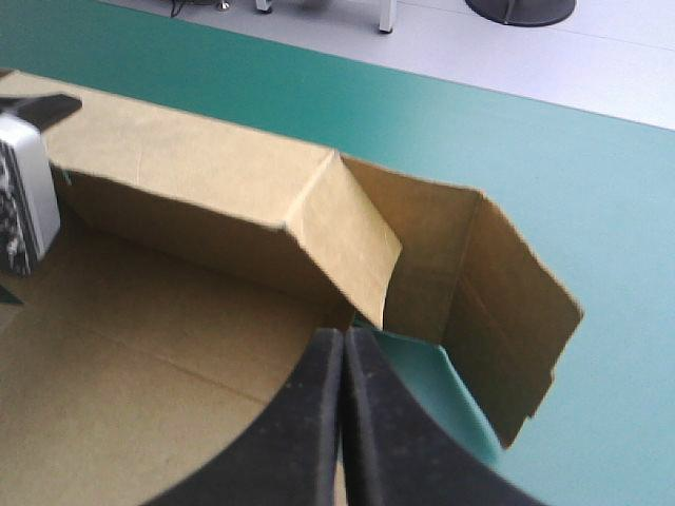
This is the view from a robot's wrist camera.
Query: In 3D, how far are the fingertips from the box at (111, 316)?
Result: approx. 0.400 metres
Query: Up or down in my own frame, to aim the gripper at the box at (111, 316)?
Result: down
